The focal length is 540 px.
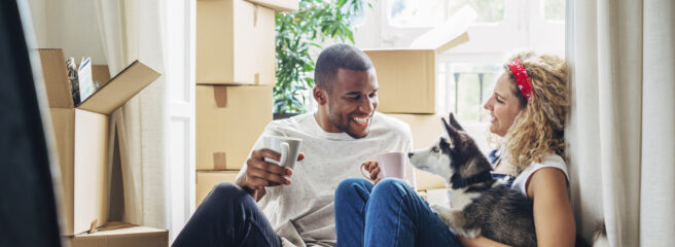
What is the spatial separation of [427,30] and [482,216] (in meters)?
2.53

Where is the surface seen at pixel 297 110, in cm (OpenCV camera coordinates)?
(-24, -8, 325)

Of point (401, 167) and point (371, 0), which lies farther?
point (371, 0)

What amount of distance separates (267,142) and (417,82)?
124 cm

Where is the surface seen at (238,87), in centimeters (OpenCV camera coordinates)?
(-46, -16, 248)

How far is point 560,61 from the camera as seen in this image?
1.29 meters

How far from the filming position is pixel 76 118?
4.11 ft

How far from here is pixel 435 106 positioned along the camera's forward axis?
2418 mm

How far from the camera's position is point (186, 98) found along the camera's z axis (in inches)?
73.2

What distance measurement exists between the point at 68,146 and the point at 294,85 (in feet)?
6.61

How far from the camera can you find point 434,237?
124cm

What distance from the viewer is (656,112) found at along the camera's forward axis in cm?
94

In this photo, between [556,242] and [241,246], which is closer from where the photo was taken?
[556,242]

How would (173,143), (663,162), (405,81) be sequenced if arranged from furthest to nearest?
(405,81), (173,143), (663,162)

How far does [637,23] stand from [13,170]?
1.05 m

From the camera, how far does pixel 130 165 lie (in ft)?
5.00

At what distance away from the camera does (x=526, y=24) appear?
3.45m

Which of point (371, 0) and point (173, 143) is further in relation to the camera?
point (371, 0)

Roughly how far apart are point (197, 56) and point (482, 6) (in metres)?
1.98

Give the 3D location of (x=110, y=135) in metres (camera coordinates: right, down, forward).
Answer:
(-0.63, 0.03, 1.50)

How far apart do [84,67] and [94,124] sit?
5.6 inches

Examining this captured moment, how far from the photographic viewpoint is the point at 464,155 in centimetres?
123

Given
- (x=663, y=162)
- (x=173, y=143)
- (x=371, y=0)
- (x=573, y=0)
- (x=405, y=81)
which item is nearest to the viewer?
(x=663, y=162)
